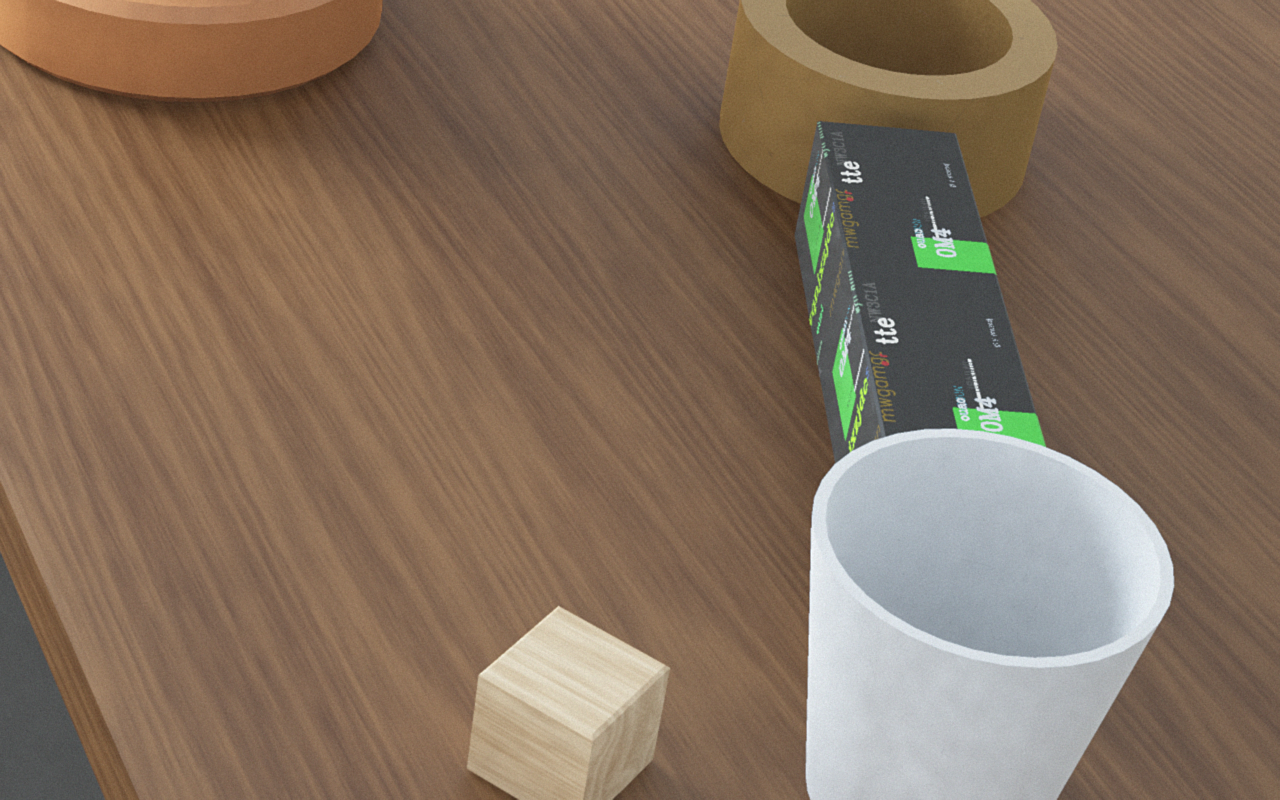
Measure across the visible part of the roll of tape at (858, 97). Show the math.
True span ~ 10.4 cm
Edge pixels: (724, 88), (1040, 111)
Span in the image = sqrt((1040 - 724)**2 + (111 - 88)**2) = 317 px
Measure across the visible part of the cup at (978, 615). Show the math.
True span ~ 7.7 cm
Edge pixels: (810, 612), (1160, 620)
Span in the image = sqrt((1160 - 810)**2 + (620 - 612)**2) = 350 px
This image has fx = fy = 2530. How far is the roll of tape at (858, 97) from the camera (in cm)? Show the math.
Depth = focal length * true span / span in the image = 2530 * 10.4 / 317 = 83.0 cm
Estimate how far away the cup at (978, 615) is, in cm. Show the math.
Depth = focal length * true span / span in the image = 2530 * 7.7 / 350 = 55.7 cm
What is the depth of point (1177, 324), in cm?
79.6
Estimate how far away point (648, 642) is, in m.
0.644
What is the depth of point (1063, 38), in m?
0.942
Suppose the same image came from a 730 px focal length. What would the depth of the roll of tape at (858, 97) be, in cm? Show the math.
Depth = focal length * true span / span in the image = 730 * 10.4 / 317 = 23.9 cm
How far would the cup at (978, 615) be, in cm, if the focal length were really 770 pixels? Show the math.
Depth = focal length * true span / span in the image = 770 * 7.7 / 350 = 16.9 cm
